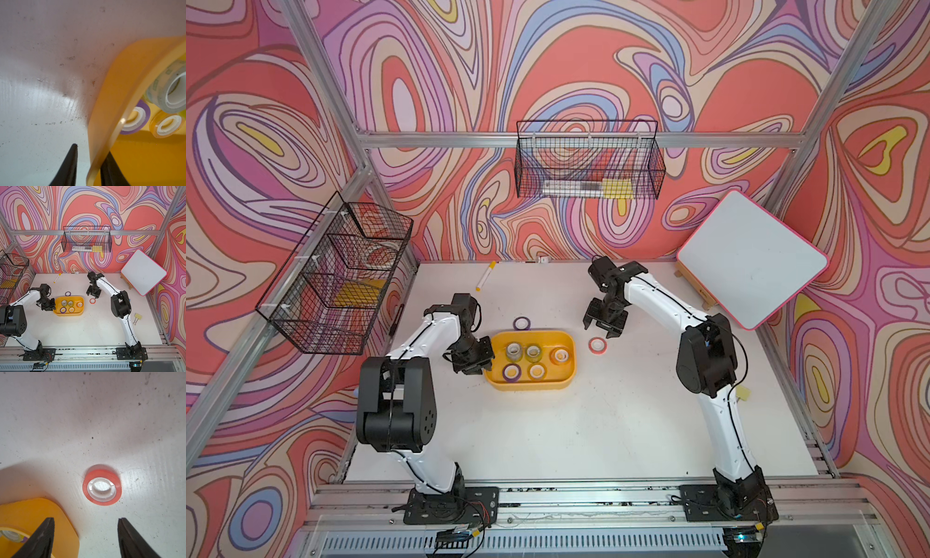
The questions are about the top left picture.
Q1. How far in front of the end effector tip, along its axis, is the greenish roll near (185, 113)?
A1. 3.4 cm

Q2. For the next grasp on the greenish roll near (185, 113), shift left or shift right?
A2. Right

